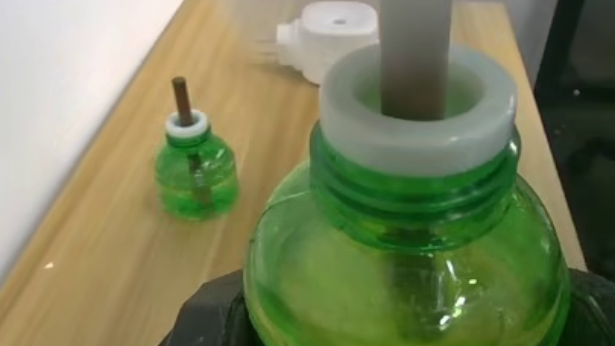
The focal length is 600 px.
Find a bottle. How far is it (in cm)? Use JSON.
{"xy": [409, 275], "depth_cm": 6.9}
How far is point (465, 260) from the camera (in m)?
0.069
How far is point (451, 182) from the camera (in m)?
0.062
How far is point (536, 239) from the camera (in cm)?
7.5
